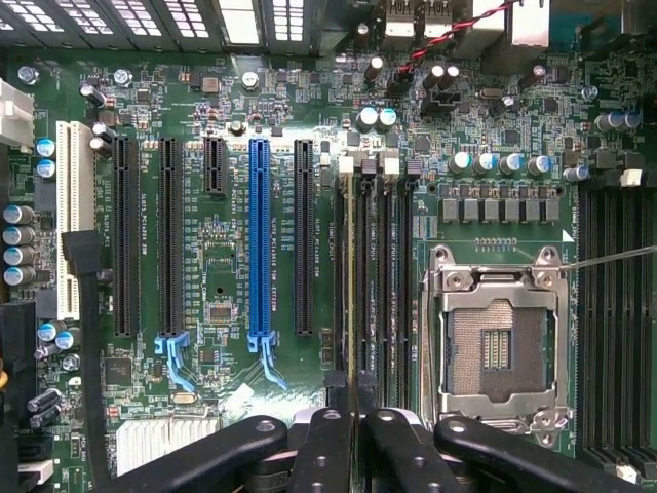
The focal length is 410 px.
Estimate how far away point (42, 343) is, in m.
0.180
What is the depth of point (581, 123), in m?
0.204
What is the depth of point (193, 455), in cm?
8.5
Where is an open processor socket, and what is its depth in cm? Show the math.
Position in the image: (497, 345)
Endpoints: (421, 345), (567, 345)
Span in pixels = 567 - 421 = 146 px
Actual span ≈ 7.6 cm
Distance from the camera = focal length * actual span / span in pixels = 410 * 7.6 / 146 = 21.3 cm
